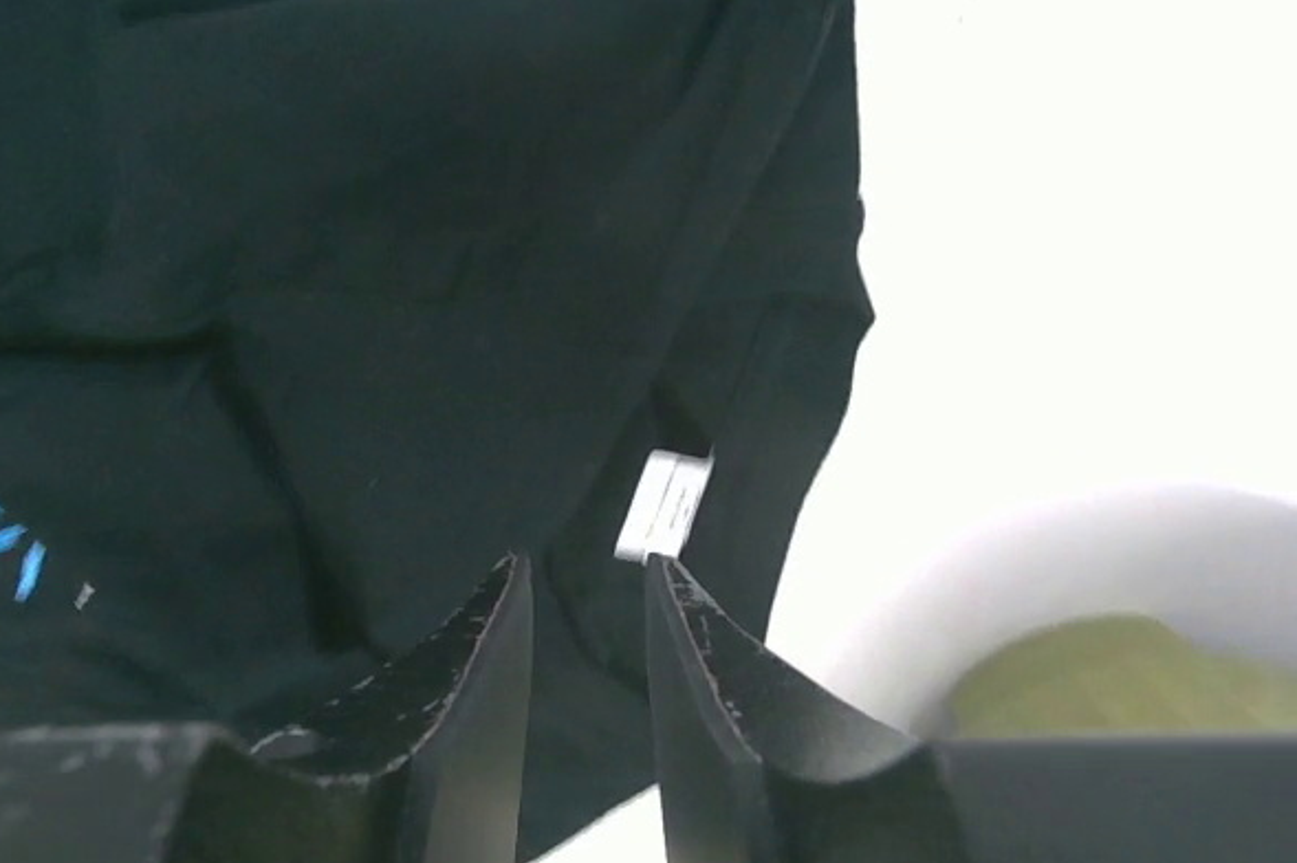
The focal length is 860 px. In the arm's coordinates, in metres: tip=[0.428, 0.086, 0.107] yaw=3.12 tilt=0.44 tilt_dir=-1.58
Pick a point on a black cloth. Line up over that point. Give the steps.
Black cloth: pixel (311, 296)
Spot straight below the gripper: (592, 375)
Gap right in the picture: about -0.076 m
Gap up in the picture: about 0.020 m
Picture right, in the arm's axes = (cos(yaw), sin(yaw)) = (cos(3.12), sin(3.12)) = (-1.000, 0.022)
Picture up, in the arm's axes = (-sin(yaw), cos(yaw)) = (-0.022, -1.000)
Move = gap right * picture right + gap up * picture up = -0.076 * (-1.000, 0.022) + 0.020 * (-0.022, -1.000) = (0.076, -0.022) m
New position = tip + move = (0.428, 0.086) + (0.076, -0.022) = (0.504, 0.064) m
Distance to move = sqrt(0.076^2 + (-0.022)^2) = 0.079 m
Already lined up (within 0.02 m)? 0.079 >= 0.02, so no
